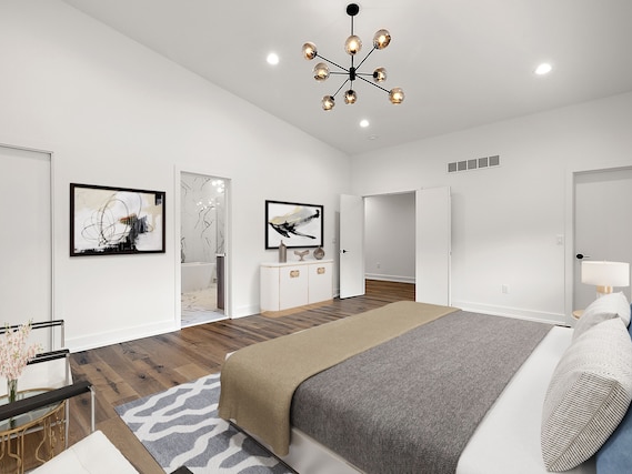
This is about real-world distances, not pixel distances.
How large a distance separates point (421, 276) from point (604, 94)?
11.0ft

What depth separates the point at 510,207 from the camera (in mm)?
4809

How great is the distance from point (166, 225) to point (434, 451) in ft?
12.7

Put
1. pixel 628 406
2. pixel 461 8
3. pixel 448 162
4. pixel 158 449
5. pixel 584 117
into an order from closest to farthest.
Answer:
pixel 628 406 → pixel 158 449 → pixel 461 8 → pixel 584 117 → pixel 448 162

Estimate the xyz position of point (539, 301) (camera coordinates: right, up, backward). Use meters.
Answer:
(3.08, -0.89, -4.59)

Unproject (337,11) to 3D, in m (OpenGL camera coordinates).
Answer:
(0.20, 2.15, -3.13)

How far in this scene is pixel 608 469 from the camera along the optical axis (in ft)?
2.93

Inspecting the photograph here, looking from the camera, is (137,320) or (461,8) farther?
(137,320)

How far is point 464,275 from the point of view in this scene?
527 cm

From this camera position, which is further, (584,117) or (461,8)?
(584,117)

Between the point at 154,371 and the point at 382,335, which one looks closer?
the point at 382,335

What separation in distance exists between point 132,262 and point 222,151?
1.93 meters

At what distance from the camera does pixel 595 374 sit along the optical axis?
1.00m

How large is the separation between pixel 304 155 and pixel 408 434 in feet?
17.1

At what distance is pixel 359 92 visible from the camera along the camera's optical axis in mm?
4430

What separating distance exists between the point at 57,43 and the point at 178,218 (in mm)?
2131

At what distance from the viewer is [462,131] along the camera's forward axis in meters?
5.26

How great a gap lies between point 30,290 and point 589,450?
4.27 meters

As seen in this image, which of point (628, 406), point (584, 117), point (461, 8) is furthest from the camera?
point (584, 117)

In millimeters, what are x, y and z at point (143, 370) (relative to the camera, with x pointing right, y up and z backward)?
(-1572, -1216, -2959)

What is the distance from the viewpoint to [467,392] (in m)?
1.46

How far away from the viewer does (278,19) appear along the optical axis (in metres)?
3.30

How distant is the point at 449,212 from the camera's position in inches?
206
